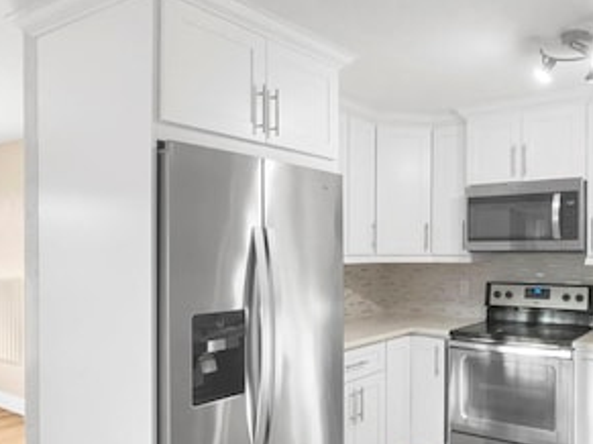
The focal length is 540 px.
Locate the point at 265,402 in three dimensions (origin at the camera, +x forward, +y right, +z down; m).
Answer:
(2.16, -0.10, 0.72)

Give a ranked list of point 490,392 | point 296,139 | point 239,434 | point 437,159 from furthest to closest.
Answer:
point 437,159
point 490,392
point 296,139
point 239,434

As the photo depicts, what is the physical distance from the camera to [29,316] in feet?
8.23

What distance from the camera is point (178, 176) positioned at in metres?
1.96

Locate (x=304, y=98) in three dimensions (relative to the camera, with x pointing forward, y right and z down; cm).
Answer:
(249, 6, -53)

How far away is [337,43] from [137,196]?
1.15 meters

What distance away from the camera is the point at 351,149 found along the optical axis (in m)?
3.56

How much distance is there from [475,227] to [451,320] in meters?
0.82

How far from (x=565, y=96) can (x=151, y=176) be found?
94.9 inches

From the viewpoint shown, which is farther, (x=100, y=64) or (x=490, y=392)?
(x=490, y=392)

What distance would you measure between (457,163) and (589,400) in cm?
173

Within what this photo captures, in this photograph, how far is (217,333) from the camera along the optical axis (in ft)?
6.69

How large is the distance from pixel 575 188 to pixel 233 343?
7.18 feet

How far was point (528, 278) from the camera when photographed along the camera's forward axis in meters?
3.49

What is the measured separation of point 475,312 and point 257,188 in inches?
90.2

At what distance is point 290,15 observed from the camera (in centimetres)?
230

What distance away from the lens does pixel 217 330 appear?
2.04 meters

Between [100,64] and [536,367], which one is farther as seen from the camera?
[536,367]

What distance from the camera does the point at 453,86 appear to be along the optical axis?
305cm

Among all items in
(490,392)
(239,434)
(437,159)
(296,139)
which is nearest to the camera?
(239,434)

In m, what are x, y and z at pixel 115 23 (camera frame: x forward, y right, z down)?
(2.14, -0.59, -0.68)

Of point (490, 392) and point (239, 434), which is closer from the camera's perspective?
point (239, 434)

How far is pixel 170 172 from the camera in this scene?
6.38ft
